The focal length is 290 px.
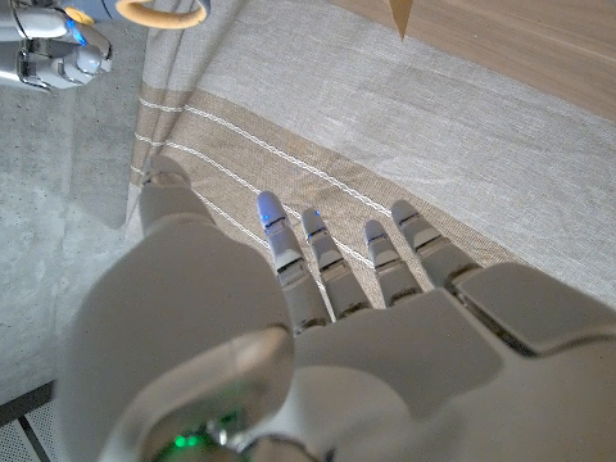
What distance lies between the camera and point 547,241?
1.472 ft

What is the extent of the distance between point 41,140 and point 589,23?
1.10 metres

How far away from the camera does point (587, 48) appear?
286mm

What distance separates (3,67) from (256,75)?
512 mm

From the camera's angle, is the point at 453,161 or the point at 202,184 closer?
the point at 453,161

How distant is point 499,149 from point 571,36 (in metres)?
0.20

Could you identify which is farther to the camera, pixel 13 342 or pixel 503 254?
pixel 13 342

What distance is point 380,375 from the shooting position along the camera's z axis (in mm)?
60

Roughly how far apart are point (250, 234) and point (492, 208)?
555mm

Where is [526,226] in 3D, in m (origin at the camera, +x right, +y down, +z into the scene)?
(0.367, -0.007, 0.461)

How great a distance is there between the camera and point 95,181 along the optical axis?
954 mm

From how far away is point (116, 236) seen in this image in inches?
43.80

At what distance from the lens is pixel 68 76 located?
276 mm

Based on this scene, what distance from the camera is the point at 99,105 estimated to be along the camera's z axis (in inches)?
33.61

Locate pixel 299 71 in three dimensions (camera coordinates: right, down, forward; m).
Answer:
(-0.017, -0.326, 0.645)

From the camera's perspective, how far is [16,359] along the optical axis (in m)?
1.05

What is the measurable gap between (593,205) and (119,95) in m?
1.14

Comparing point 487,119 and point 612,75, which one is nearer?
point 612,75

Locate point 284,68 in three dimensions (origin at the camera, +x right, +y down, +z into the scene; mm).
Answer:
(-52, -340, 665)

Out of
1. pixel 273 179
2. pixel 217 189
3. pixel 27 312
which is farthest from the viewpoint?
pixel 27 312

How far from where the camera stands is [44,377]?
1.19 meters

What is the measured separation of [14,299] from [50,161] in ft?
1.48

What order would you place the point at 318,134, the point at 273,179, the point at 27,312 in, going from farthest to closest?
1. the point at 27,312
2. the point at 273,179
3. the point at 318,134
